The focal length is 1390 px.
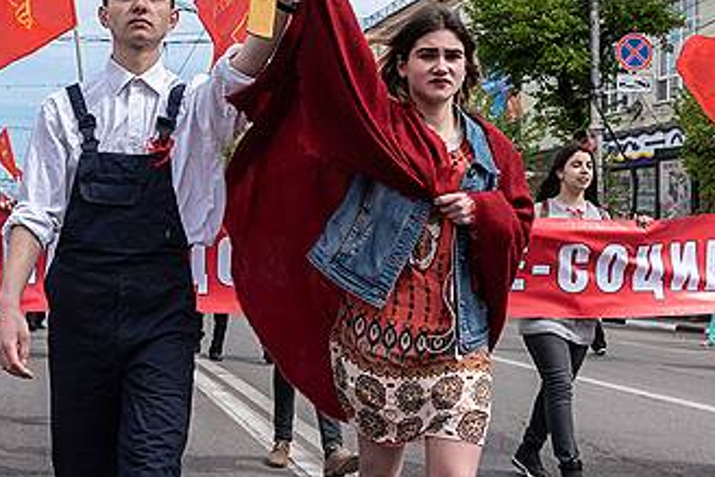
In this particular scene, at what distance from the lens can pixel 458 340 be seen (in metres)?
3.71

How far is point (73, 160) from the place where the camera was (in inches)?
151

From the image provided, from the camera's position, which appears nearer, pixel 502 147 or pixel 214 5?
pixel 502 147

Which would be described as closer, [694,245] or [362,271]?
[362,271]

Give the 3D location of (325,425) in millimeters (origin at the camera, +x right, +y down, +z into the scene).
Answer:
(-171, 1000, 7439)

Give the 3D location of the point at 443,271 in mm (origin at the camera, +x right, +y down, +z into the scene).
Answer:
(224, 87, 3716)

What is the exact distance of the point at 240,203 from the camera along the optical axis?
12.9ft

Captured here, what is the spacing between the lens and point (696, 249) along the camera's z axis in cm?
812

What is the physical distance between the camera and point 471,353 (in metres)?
3.73

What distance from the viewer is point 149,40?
3.90 metres

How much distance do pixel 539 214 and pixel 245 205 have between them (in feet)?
14.1

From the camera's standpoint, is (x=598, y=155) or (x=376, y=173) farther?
(x=598, y=155)

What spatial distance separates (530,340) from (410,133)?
3816 mm

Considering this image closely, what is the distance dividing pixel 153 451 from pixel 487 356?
0.94m

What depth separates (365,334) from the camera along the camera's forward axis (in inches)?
148

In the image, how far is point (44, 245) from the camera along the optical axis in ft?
12.5

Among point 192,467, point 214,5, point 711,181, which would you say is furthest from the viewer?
point 711,181

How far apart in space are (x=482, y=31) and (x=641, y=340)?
13.7 meters

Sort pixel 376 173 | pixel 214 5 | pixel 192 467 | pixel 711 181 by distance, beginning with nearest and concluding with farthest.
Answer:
pixel 376 173, pixel 192 467, pixel 214 5, pixel 711 181

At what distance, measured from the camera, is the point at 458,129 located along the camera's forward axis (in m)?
3.93

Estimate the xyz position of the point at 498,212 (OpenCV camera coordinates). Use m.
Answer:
(0.36, -0.07, 3.71)

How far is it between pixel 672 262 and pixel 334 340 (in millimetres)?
4576

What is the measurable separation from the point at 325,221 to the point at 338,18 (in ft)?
1.92
